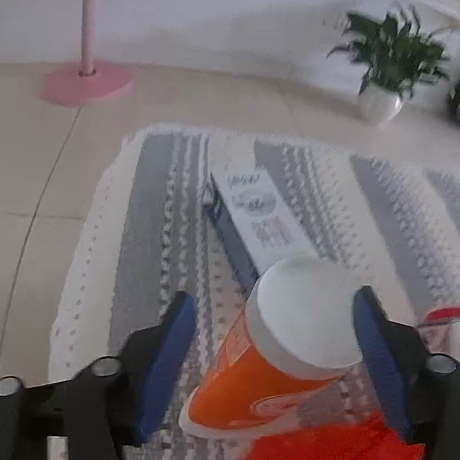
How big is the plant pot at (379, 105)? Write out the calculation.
True size ~ 18.2 cm
Opposite edges: (358, 97), (397, 114)
Apparent size = sqrt((397 - 358)**2 + (114 - 97)**2) = 43 px
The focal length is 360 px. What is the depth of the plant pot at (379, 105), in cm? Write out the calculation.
Depth = focal length * true size / apparent size = 360 * 18.2 / 43 = 152.4 cm
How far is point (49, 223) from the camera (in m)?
0.711
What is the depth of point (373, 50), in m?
1.287
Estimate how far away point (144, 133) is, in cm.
37.0
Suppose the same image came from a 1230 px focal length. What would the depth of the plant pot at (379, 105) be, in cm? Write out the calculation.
Depth = focal length * true size / apparent size = 1230 * 18.2 / 43 = 520.6 cm
